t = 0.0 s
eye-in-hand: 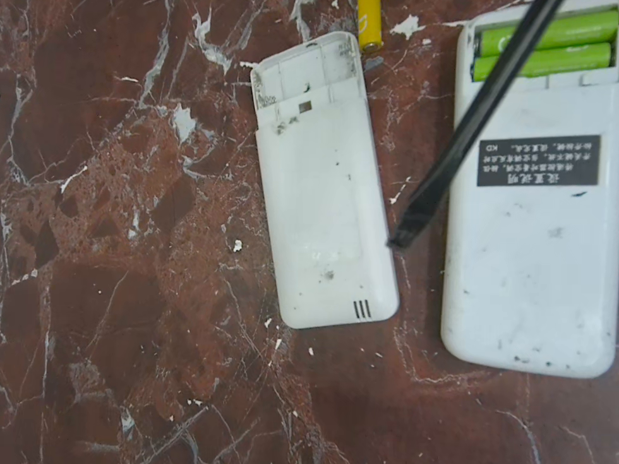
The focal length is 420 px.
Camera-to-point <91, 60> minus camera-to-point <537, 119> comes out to three inches.
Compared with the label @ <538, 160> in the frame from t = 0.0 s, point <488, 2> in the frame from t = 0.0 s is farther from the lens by one inch.
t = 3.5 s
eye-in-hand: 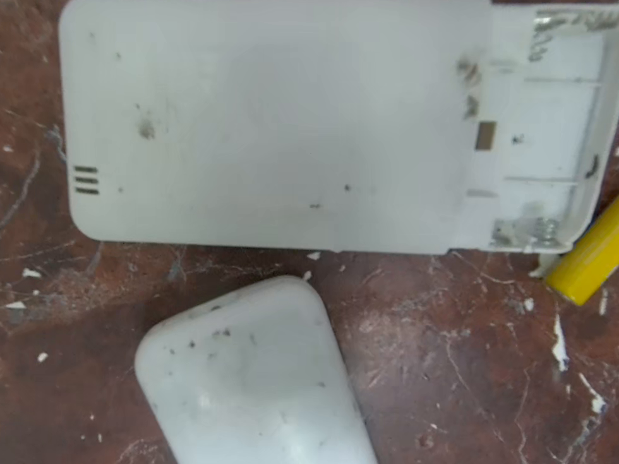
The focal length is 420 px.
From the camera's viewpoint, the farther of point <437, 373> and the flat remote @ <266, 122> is point <437, 373>.
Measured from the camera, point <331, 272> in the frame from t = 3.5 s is five inches away.
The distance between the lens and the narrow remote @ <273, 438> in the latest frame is five inches.
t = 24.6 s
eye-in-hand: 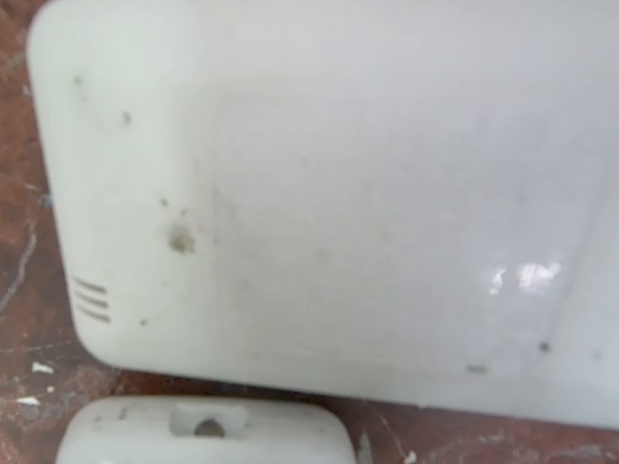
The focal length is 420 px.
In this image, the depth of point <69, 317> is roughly three inches.
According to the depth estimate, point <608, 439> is four inches from the camera.
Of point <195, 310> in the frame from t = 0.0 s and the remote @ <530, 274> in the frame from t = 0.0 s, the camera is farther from point <195, 310> in the frame from t = 0.0 s.
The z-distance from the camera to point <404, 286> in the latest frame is two inches.
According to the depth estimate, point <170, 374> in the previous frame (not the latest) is four inches from the camera.
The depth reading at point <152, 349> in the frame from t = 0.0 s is nine inches.
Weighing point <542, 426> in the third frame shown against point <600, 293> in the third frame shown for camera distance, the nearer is point <600, 293> in the third frame shown.
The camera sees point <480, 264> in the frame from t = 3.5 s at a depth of five inches.
